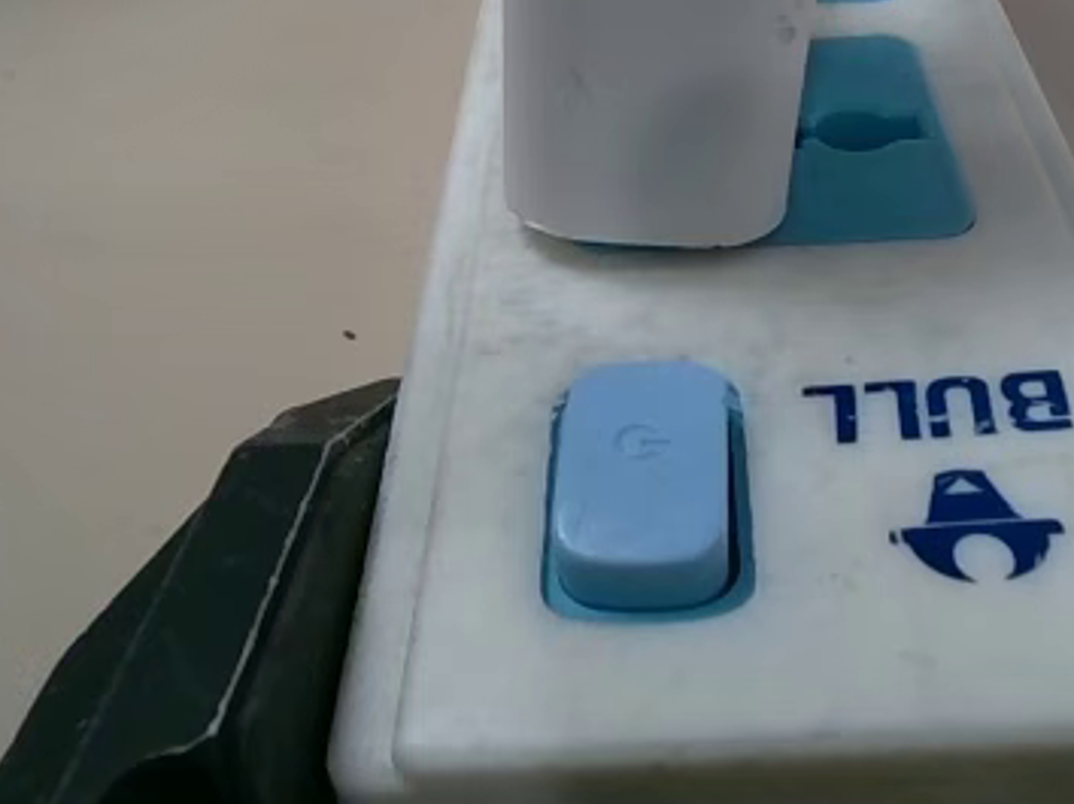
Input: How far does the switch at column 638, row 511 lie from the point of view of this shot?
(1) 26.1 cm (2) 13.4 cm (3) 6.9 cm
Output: 3
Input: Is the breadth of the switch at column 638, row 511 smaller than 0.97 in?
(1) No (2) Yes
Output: 2
